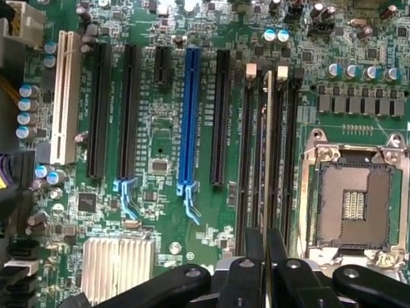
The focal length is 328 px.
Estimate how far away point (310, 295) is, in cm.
8.6
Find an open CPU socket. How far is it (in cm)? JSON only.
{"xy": [354, 200], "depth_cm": 22.5}
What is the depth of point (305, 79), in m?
0.23
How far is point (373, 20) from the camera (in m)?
0.23
